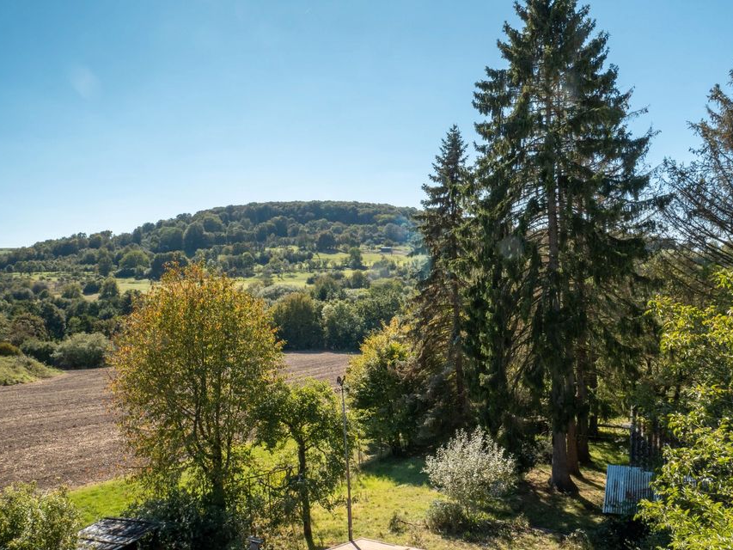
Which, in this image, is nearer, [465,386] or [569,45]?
[569,45]

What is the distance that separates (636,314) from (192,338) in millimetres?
14913

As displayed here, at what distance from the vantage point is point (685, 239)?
14.6 meters

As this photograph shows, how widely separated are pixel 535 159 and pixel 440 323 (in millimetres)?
10084

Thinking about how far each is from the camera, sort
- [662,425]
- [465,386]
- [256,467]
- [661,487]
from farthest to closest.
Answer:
[465,386]
[256,467]
[662,425]
[661,487]

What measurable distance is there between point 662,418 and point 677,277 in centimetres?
680

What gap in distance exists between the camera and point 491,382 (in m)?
16.6

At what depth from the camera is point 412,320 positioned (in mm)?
22989

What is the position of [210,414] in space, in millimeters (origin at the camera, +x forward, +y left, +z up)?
(16370, 5668, -5089)

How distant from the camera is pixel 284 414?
618 inches

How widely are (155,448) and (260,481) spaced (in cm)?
388

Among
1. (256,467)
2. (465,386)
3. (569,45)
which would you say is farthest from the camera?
(465,386)

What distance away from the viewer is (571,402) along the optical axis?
14777 millimetres

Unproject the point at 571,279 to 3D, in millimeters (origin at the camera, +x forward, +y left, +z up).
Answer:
(15518, -6998, -167)

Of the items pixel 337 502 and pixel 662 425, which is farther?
pixel 337 502

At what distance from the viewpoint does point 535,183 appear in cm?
1582

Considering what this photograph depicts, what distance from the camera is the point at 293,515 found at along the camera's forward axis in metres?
15.1

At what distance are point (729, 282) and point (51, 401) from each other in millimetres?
49459

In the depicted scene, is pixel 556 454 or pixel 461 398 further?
pixel 461 398

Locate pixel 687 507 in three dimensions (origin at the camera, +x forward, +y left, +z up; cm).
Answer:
(1076, -755, -548)

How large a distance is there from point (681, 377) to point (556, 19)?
40.5 feet

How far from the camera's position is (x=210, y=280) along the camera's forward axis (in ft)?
55.2

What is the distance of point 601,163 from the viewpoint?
16.4 metres
